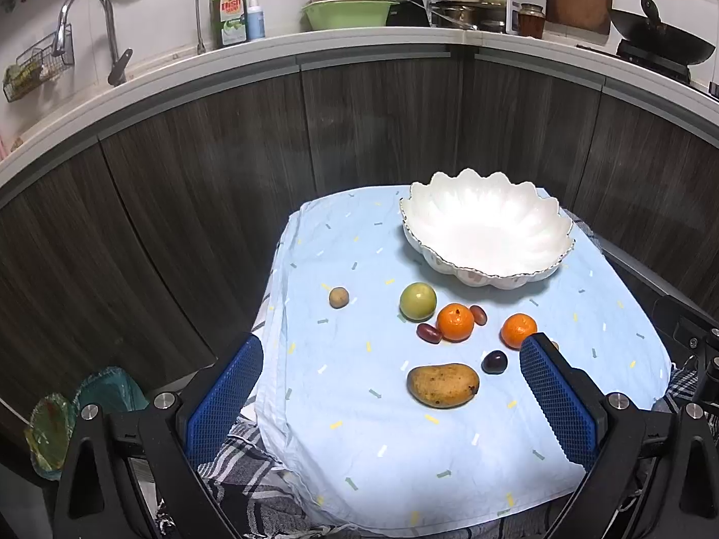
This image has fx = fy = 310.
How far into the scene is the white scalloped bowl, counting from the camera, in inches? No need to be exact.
The white scalloped bowl has a depth from the camera of 21 inches.
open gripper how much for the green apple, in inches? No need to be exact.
Measured across, the green apple comes to 2 inches.
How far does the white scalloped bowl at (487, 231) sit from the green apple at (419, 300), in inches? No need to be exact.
The green apple at (419, 300) and the white scalloped bowl at (487, 231) sit about 9 inches from each other.
